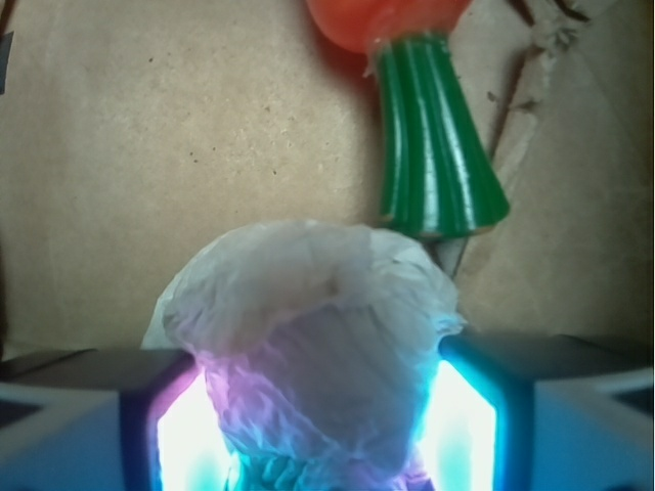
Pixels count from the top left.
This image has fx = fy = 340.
Q: Work out how far the point at (548, 301) is from the camera's viewpoint.
A: 2.8 inches.
Q: what depth is the point at (569, 296) at
A: 2.8 inches.
Q: Between the point at (569, 296) and the point at (566, 317), what's the distance?
A: 0.2 inches.
Q: How far is the point at (551, 293) from where the picture was taken?
A: 2.8 inches.
Q: Please give distance of the point at (584, 299) from the point at (551, 293).
A: 0.3 inches.
Q: Estimate depth: the point at (584, 299).
A: 2.8 inches.
Q: What's the camera's distance to the point at (584, 284)?
A: 2.8 inches.
